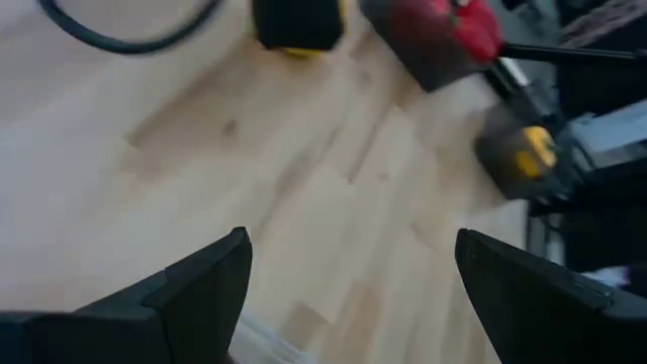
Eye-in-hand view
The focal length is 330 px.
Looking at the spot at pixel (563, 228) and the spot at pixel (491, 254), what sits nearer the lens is the spot at pixel (491, 254).
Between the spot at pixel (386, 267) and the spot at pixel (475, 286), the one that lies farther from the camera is the spot at pixel (386, 267).
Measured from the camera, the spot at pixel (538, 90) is 580 mm away.
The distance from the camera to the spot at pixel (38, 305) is 181 mm.
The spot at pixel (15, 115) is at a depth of 200 mm.
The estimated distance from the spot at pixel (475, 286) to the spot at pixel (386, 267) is 252 mm.
